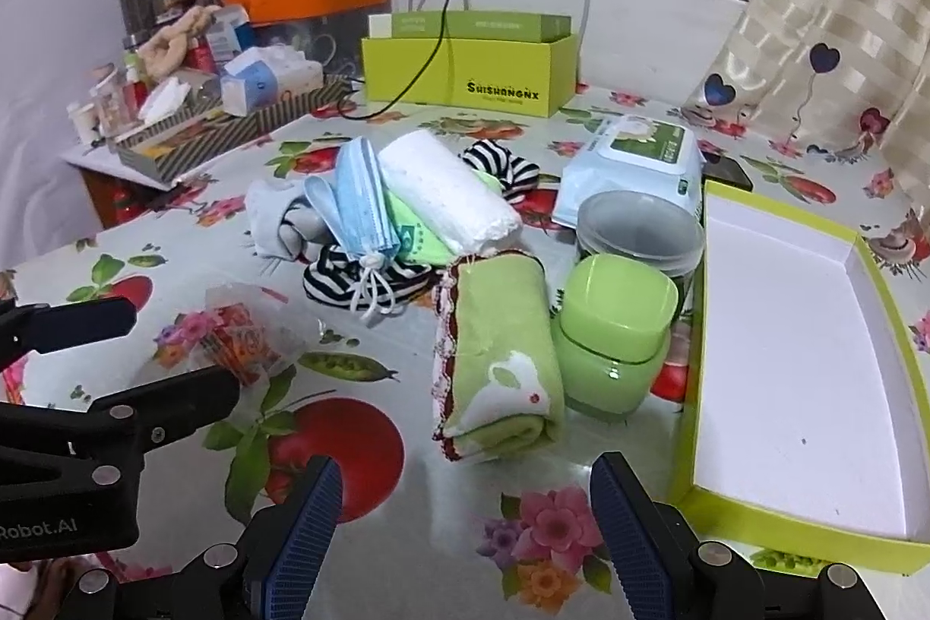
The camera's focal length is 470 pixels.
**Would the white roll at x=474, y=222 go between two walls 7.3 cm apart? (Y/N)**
Y

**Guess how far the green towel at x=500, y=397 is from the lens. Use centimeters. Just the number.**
18

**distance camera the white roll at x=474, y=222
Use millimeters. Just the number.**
254

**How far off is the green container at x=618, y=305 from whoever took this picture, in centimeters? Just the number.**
18

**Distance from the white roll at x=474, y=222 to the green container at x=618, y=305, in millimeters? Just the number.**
104

